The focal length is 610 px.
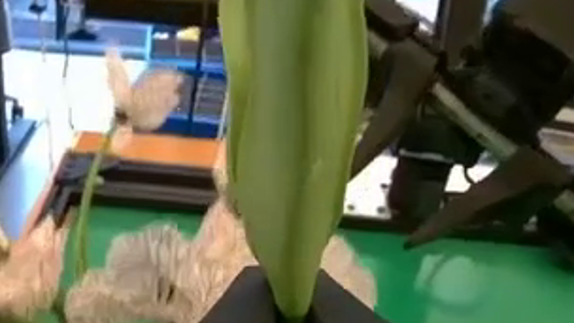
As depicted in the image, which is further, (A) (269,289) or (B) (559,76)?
(B) (559,76)

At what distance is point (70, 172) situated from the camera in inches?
24.22

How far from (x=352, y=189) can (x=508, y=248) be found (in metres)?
0.173

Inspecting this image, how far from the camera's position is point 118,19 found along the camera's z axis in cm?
88.1

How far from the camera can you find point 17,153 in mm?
2275

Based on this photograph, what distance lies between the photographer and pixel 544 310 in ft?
1.894

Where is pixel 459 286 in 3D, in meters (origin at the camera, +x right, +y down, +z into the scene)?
(0.161, 0.118, 0.589)

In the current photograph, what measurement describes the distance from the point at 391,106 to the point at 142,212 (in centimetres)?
34.9

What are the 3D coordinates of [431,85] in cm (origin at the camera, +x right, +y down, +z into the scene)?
(7.6, -4.0, 33.8)

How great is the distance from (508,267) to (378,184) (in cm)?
15.7

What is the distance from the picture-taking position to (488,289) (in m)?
0.591

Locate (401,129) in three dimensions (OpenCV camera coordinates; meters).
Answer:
(0.061, -0.017, 0.337)

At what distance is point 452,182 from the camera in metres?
0.651

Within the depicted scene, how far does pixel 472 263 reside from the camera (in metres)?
0.624

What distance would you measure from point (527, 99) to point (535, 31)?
0.137 feet

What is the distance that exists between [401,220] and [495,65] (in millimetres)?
331

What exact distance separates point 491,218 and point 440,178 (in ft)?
1.030

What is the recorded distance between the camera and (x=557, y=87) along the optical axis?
1.032 ft

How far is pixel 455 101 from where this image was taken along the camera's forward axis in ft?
1.121
